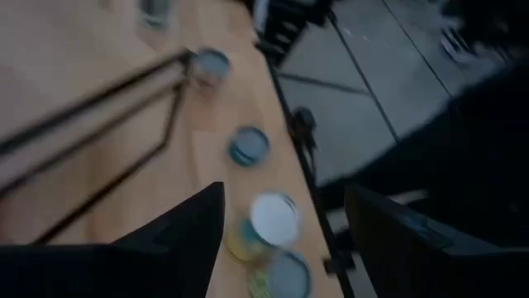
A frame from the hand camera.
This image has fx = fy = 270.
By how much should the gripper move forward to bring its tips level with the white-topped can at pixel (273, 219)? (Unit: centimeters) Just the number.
16.1
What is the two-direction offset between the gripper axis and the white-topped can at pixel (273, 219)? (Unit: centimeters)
0.3 to the left and 11.9 down
